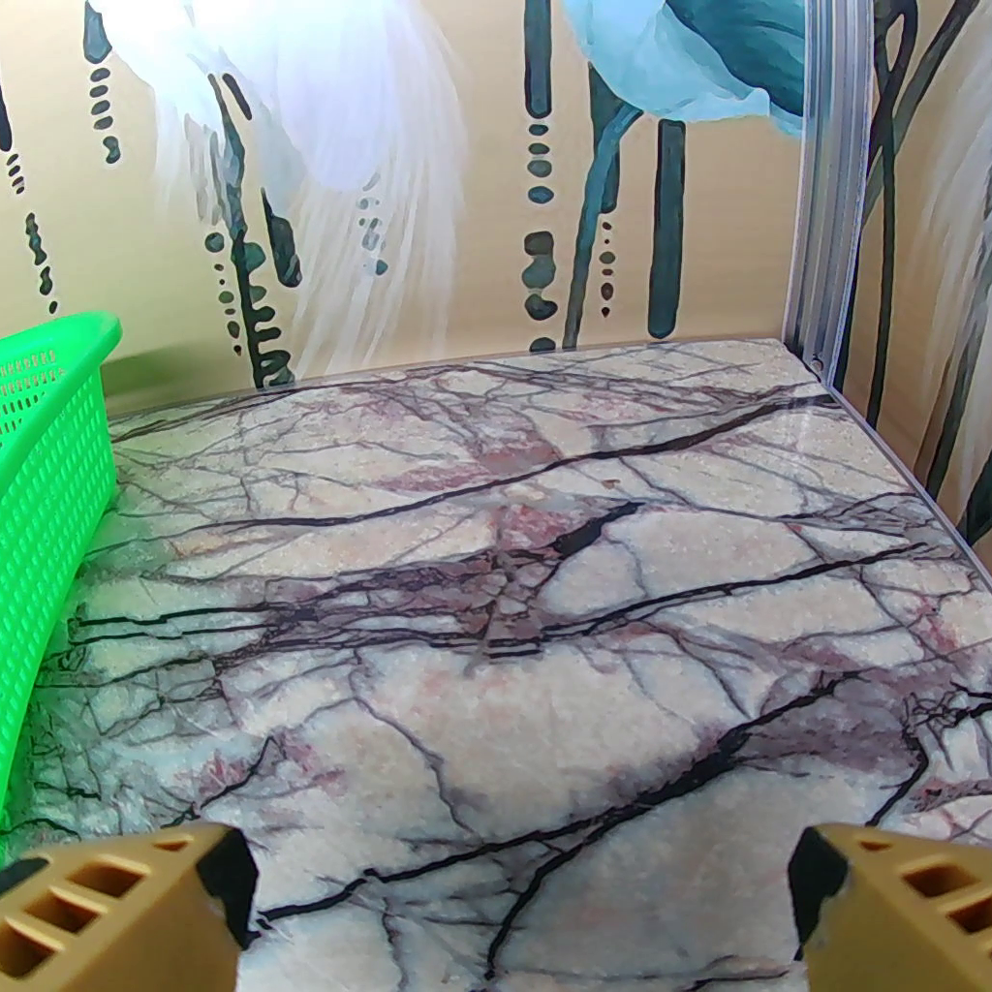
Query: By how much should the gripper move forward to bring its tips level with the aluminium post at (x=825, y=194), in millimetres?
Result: Something like 383 millimetres.
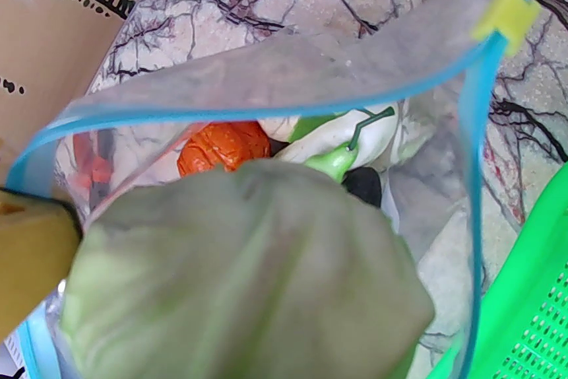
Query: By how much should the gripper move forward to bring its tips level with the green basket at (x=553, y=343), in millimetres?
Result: Something like 84 millimetres.
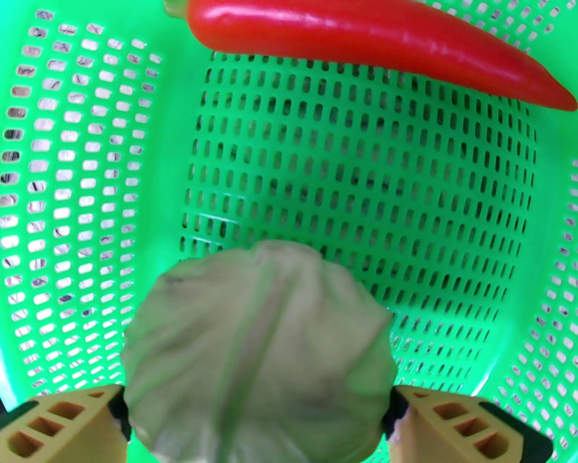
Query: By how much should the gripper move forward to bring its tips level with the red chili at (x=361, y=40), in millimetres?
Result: Something like 46 millimetres.
